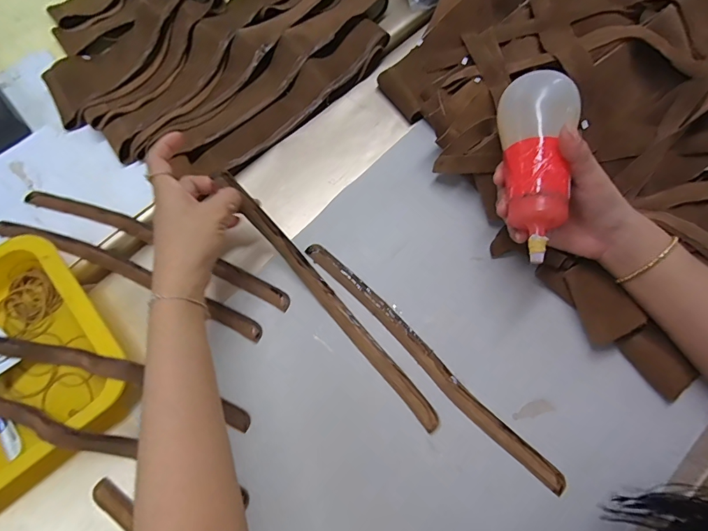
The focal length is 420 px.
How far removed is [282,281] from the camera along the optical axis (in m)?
0.43

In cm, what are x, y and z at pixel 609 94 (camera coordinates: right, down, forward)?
(24.8, -16.6, 40.7)

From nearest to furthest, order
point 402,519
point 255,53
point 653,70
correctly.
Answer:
point 402,519
point 653,70
point 255,53

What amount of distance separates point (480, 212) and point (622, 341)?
0.591 ft

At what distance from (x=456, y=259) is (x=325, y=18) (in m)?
0.33

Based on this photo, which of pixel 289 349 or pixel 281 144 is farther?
pixel 281 144

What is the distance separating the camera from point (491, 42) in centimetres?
46.3

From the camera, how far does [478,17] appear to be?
505 millimetres

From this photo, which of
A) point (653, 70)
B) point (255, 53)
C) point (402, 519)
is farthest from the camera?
point (255, 53)

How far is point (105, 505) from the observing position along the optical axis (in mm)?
376

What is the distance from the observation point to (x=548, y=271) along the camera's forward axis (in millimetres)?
409

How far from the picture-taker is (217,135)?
1.556 ft

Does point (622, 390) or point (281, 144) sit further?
point (281, 144)

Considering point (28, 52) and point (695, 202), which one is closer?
point (695, 202)

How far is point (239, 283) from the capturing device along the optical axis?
438mm

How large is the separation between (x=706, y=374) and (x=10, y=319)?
657 mm

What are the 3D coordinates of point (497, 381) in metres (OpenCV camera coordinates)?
(0.136, 0.110, 0.396)

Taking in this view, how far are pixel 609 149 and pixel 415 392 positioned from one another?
1.009 ft

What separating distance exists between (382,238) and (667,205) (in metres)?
0.27

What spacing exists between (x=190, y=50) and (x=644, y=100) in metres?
0.50

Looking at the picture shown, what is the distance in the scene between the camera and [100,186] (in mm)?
469

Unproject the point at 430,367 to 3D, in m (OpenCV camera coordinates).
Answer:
(0.073, 0.097, 0.399)

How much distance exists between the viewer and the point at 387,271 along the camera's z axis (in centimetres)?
43.4
